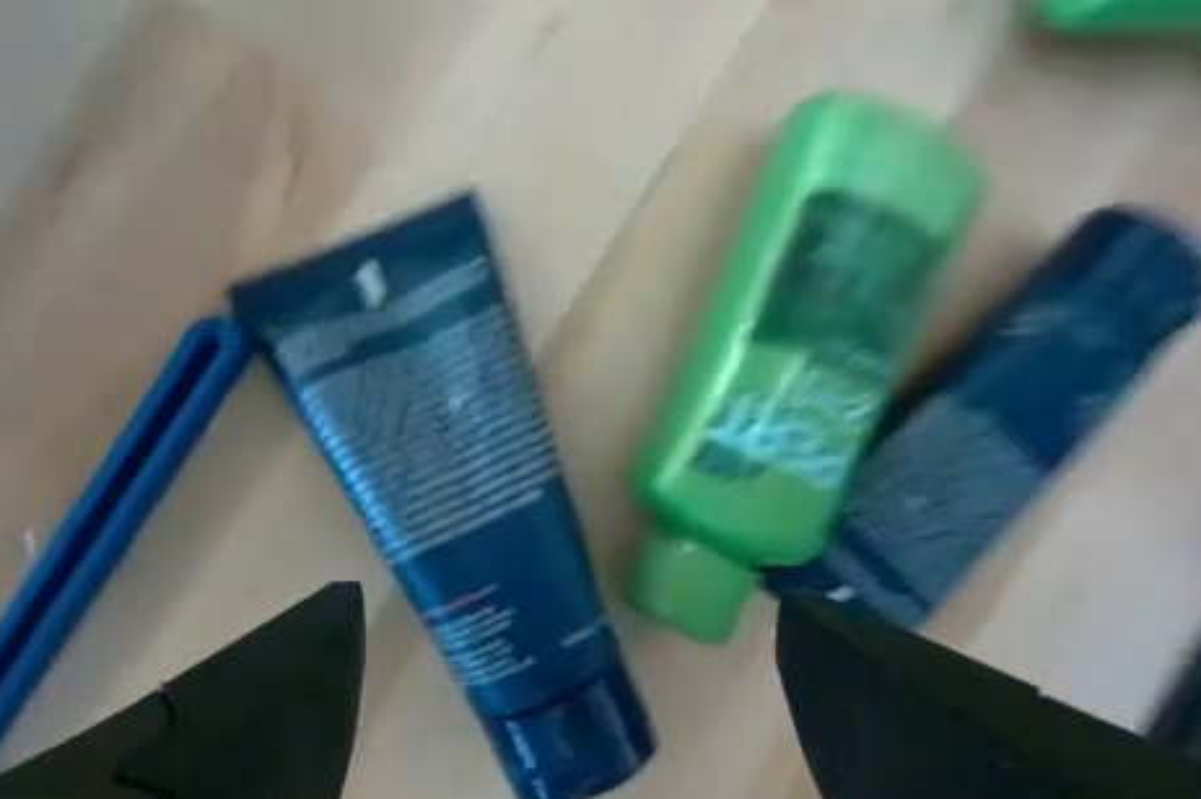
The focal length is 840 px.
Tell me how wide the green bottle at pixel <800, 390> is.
The green bottle at pixel <800, 390>: about 3.6cm.
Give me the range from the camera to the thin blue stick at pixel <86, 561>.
Roughly 13.5cm.
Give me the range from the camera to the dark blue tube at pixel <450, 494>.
It's 13.7cm away.
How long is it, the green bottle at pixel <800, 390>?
9.8cm.
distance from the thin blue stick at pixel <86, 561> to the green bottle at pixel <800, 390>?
About 12.2cm apart.
